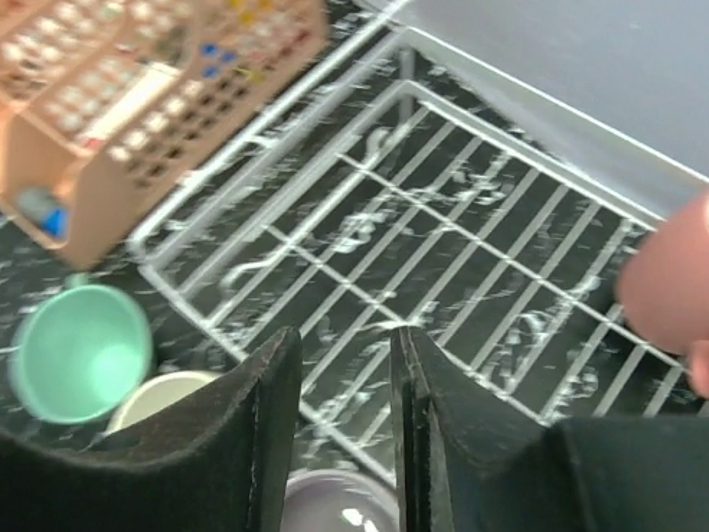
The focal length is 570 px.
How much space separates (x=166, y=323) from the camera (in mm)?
446

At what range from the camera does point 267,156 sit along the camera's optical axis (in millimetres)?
379

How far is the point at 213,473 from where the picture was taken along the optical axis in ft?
0.258

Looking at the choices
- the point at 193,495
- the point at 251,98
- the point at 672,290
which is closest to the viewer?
the point at 193,495

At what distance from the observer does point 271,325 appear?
438mm

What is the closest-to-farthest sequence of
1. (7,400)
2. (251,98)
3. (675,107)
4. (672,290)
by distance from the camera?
(672,290), (675,107), (7,400), (251,98)

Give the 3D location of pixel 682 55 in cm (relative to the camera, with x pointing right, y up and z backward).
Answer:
(22.0, 14.1, -36.9)

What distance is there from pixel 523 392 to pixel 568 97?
247mm

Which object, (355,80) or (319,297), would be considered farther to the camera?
(319,297)

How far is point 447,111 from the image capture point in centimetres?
50.1

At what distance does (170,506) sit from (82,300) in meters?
0.378

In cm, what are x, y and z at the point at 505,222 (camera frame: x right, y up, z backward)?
(12.4, 3.6, -46.3)

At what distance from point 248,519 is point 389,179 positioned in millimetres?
409

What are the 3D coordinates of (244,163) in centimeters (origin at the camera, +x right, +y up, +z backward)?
(-9.7, 9.1, -50.9)

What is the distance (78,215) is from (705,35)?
45.0cm

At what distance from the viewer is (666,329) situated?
34.4 cm

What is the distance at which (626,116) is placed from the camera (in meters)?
0.432

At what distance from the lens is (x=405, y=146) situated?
504 mm

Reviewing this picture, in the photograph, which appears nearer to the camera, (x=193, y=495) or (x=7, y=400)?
(x=193, y=495)

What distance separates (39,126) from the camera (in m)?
0.430

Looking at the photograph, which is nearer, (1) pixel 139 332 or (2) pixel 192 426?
(2) pixel 192 426

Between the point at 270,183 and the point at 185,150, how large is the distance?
7.7 cm

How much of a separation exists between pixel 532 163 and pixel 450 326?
16.5 cm
